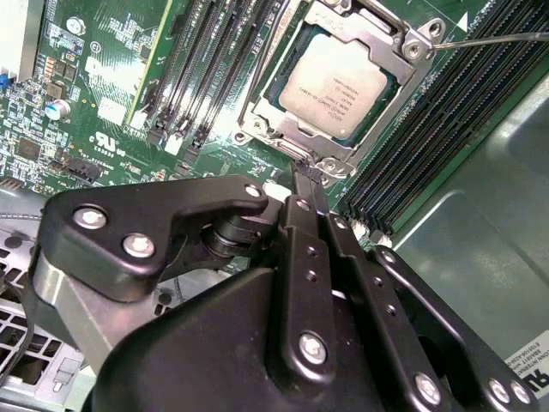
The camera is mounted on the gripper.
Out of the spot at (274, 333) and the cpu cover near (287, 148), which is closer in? the spot at (274, 333)
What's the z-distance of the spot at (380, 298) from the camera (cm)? about 9.0 cm
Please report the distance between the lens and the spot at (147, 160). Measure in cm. about 19.6 cm
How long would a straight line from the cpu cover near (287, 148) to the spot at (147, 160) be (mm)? about 82 mm
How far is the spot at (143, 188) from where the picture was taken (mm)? about 90 mm
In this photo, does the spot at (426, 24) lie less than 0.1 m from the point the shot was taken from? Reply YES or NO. NO
